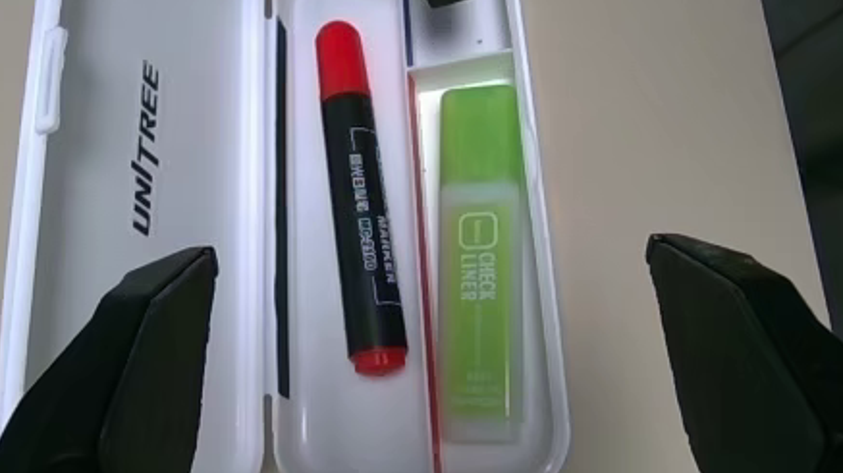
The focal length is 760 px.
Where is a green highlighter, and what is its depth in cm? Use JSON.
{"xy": [479, 155], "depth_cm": 23.7}
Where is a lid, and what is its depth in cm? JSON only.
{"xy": [145, 149], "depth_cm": 21.6}
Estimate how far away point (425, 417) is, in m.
0.226
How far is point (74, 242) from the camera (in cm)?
18.7
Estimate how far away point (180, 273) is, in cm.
11.0
